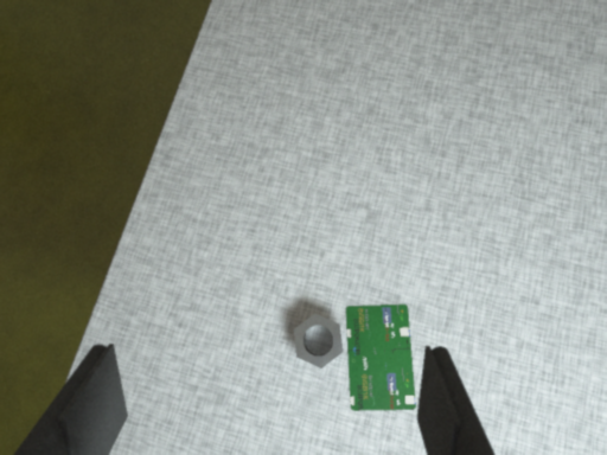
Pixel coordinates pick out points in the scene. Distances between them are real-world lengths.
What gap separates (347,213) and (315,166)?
0.182 ft

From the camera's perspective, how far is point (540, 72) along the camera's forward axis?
1.397ft

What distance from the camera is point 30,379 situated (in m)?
1.124

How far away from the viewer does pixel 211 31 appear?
46.5 cm

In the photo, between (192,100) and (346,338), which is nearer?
(346,338)

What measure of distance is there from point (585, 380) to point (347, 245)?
0.221 metres

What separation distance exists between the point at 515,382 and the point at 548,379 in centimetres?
2.7

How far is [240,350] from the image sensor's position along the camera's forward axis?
1.273ft

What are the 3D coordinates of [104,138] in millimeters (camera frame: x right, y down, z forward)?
(-565, -255, 1265)

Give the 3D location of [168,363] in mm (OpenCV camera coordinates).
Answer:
(-118, 119, 390)

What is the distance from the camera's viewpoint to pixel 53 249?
3.936ft

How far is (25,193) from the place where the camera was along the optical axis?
124.4 cm

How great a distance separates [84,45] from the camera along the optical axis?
134.2cm

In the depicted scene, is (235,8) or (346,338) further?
(235,8)

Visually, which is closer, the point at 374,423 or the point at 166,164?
the point at 374,423

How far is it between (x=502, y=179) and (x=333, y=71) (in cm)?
19.1

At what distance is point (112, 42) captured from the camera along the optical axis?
4.388 ft
